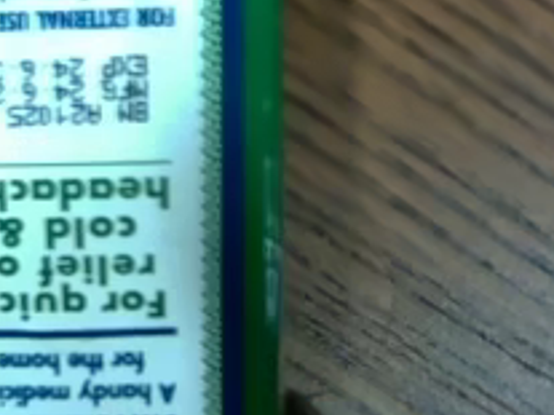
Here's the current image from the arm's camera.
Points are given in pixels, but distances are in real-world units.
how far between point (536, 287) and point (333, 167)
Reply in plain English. About 2.6 cm, straight-line.
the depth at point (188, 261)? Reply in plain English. Its depth is about 6.8 cm.
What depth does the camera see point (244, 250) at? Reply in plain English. Close to 6.9 cm.
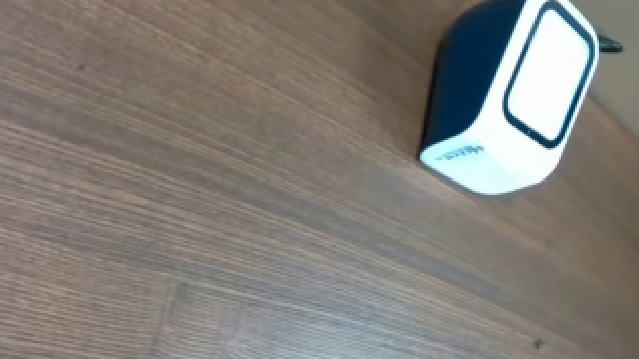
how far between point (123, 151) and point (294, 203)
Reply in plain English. About 9.6 cm, straight-line.
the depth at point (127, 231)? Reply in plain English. Its depth is about 30.4 cm.
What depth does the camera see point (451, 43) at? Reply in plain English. Close to 43.3 cm.
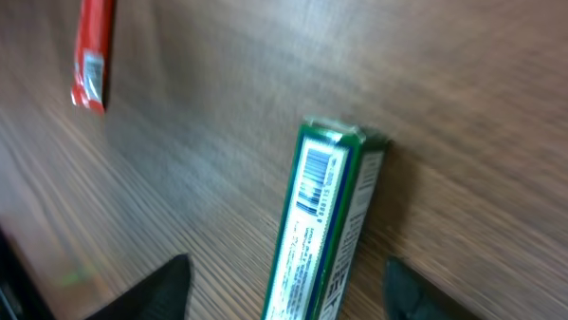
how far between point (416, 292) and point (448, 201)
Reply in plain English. About 6.1 cm, straight-line.
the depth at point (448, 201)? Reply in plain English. Its depth is about 12.0 cm.
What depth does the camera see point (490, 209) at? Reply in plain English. Close to 11.2 cm.
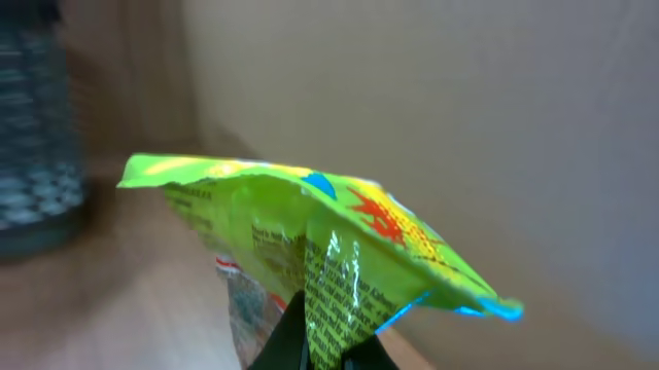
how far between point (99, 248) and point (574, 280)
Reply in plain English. About 46.1 cm, straight-line.
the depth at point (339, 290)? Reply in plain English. Its depth is about 6.4 cm.
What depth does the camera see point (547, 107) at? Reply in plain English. Close to 16.5 cm.
